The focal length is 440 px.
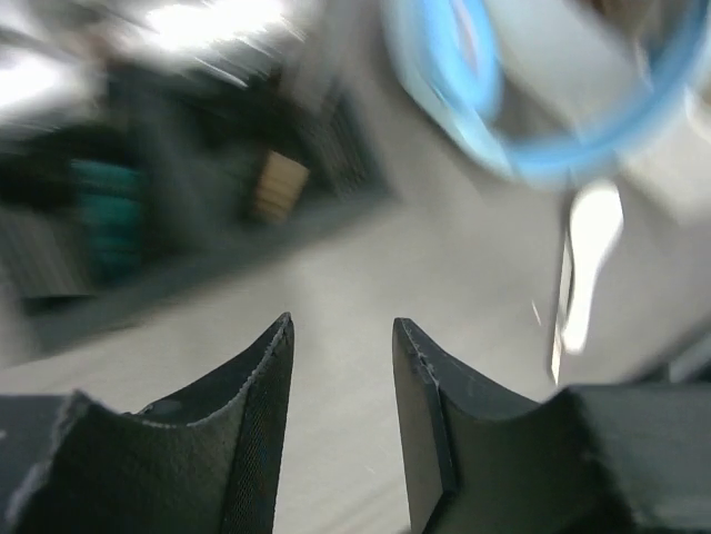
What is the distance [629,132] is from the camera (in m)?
0.30

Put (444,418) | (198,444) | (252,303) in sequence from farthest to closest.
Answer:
(252,303) > (444,418) > (198,444)

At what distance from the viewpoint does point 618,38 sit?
1.027 ft

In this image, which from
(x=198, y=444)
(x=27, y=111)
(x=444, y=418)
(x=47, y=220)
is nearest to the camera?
(x=198, y=444)

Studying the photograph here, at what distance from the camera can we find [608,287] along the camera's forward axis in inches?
15.91

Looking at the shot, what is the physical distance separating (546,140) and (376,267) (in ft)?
0.66

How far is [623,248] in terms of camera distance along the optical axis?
0.41 meters

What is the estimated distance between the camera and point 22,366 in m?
0.30

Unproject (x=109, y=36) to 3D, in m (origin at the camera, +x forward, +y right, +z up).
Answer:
(0.204, -0.117, 0.110)

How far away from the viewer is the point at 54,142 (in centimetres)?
20.6

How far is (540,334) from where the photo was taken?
386 mm

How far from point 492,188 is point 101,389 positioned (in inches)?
13.77

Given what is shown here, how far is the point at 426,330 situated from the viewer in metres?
0.36

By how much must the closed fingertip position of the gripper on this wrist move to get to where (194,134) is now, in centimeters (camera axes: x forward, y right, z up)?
(6.9, -7.8, 8.6)

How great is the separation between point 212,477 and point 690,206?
1.572ft

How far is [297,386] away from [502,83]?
1.049 ft

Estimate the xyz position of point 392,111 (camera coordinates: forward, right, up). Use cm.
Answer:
(37.0, 3.1, 13.4)

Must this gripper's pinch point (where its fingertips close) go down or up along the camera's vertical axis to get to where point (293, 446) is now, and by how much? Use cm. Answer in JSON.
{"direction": "down", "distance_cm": 11.8}

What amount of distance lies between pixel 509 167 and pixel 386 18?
168 mm

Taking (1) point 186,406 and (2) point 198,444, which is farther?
(1) point 186,406

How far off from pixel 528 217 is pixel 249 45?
0.916 feet

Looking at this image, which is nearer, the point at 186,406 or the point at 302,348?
the point at 186,406

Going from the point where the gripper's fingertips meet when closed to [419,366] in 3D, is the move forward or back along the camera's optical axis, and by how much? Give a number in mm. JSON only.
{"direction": "back", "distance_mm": 51}

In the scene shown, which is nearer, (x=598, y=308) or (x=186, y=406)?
(x=186, y=406)

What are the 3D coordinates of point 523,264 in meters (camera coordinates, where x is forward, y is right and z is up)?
(0.387, 0.149, 0.005)

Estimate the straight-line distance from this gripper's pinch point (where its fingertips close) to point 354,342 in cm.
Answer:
20.5

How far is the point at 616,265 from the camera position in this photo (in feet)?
1.34
